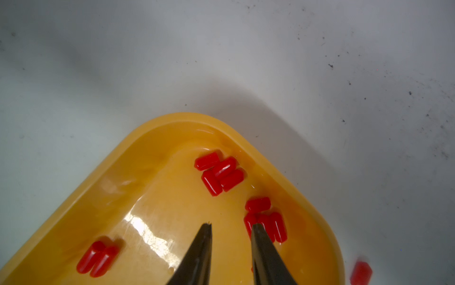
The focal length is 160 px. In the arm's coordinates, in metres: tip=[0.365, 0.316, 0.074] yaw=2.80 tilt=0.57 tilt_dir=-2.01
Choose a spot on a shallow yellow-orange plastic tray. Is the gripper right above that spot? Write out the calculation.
Shallow yellow-orange plastic tray: pixel (144, 202)
Going straight down, the gripper lands at: (224, 205)
Gap right in the picture ≈ -0.075 m
Gap up in the picture ≈ 0.003 m
Picture right, in the arm's axes = (cos(yaw), sin(yaw)) = (cos(2.80), sin(2.80)) = (-0.942, 0.335)
Picture up, in the arm's axes = (-sin(yaw), cos(yaw)) = (-0.335, -0.942)
Move = gap right · picture right + gap up · picture up = -0.075 · (-0.942, 0.335) + 0.003 · (-0.335, -0.942) = (0.070, -0.028) m
Target = tip + move = (0.365, 0.316) + (0.070, -0.028) = (0.435, 0.288) m
Distance to move = √(0.070² + (-0.028)²) = 0.075 m
Lined up (within 0.02 m)? 0.075 ≥ 0.02, so no
